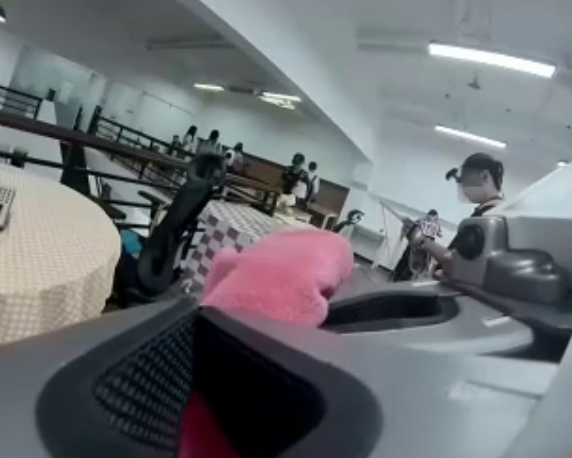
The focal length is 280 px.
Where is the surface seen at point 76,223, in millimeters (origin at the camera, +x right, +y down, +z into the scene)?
(-757, 11, 859)

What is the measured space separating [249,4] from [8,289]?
2.728 m

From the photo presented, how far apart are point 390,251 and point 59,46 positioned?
9.159 m

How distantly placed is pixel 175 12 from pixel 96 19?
2.504 metres

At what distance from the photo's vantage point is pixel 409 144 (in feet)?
21.551

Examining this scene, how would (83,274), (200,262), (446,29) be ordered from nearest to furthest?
(83,274) → (200,262) → (446,29)

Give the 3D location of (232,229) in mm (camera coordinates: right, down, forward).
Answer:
(-356, 5, 1915)

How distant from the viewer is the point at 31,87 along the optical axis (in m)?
4.547

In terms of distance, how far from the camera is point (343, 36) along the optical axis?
3.790m

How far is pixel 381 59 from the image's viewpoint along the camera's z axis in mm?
4533

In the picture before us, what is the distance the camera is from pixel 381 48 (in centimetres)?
418.8

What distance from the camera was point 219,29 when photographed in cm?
203.1

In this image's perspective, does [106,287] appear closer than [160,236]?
Yes

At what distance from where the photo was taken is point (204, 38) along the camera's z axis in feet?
16.930

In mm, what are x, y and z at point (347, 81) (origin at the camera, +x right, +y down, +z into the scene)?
(1121, -2354, 4415)

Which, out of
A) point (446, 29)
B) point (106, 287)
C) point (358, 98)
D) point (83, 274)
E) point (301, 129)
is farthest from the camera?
point (301, 129)

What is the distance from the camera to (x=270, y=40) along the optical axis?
95.95 inches

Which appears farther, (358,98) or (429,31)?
(358,98)

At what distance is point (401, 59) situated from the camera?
4.358 meters

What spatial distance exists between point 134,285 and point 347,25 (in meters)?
4.466

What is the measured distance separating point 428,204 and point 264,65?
5226 mm

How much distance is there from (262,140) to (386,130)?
3256 mm

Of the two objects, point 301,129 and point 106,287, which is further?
point 301,129
